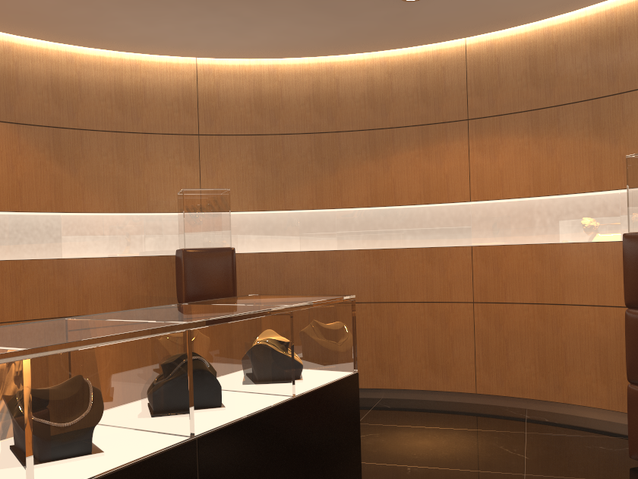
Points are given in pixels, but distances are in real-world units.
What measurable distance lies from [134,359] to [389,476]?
278 cm

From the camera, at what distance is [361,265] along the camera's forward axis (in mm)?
6525

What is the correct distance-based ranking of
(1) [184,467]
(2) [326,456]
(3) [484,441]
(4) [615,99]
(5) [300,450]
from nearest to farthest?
(1) [184,467], (5) [300,450], (2) [326,456], (3) [484,441], (4) [615,99]

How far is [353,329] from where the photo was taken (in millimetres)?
3237

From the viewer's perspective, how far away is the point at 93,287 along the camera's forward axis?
6.01 meters

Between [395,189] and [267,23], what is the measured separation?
6.41 feet

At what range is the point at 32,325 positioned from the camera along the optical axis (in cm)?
219

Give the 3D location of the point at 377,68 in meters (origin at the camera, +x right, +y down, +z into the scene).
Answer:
(0.56, -1.64, 6.52)

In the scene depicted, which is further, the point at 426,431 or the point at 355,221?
the point at 355,221

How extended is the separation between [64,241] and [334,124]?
8.98 ft

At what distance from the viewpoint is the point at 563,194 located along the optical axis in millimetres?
5685

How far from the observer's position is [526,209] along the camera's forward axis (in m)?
5.90

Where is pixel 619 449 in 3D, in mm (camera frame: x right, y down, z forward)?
(2087, 1460, 4702)

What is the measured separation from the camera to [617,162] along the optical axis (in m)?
5.35

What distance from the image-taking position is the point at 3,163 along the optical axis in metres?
5.55

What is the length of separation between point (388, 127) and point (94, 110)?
2.73 meters

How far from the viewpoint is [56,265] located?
582 cm

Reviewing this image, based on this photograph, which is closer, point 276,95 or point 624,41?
point 624,41

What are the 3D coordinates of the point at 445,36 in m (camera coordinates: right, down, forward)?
(1.12, -1.80, 6.05)

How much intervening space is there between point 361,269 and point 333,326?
3.49 meters

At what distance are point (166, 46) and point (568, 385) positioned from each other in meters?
4.55

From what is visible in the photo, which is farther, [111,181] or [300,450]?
[111,181]

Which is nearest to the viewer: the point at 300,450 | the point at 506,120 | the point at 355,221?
the point at 300,450
